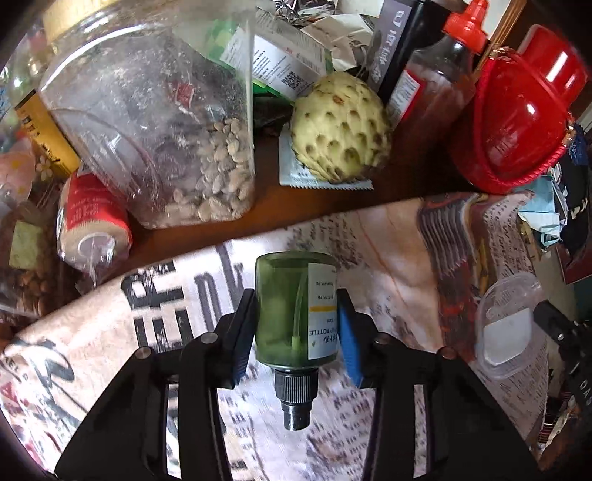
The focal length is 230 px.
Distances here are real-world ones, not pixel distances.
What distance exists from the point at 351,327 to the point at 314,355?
0.018m

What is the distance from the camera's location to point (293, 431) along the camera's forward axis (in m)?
0.094

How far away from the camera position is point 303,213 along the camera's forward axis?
14.4cm

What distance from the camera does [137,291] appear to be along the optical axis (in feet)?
0.349

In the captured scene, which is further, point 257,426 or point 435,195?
point 435,195

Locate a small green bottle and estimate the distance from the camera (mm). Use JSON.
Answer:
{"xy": [285, 308], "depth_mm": 85}

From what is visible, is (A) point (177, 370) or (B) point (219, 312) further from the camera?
(B) point (219, 312)

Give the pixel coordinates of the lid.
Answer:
[507, 325]

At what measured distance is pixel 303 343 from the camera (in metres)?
0.082

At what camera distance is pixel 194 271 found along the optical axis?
0.388 ft

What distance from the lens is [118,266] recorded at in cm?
10.8

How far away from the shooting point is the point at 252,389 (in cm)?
10.1

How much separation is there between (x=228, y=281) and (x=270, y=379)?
59mm

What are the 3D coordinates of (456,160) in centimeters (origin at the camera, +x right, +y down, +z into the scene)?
(13.4, -6.5, 14.7)

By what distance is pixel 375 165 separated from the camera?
117mm

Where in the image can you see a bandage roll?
(92, 221)

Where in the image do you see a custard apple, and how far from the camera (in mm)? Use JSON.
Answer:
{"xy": [340, 125], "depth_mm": 105}

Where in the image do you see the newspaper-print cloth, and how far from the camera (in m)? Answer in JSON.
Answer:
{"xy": [388, 229], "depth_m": 0.143}

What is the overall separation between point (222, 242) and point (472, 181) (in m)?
0.196

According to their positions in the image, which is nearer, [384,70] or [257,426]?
[257,426]

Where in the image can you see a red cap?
[466,29]

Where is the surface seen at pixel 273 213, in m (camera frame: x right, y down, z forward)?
(-0.015, -0.016, 0.141)

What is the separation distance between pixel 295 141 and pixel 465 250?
15.9 centimetres
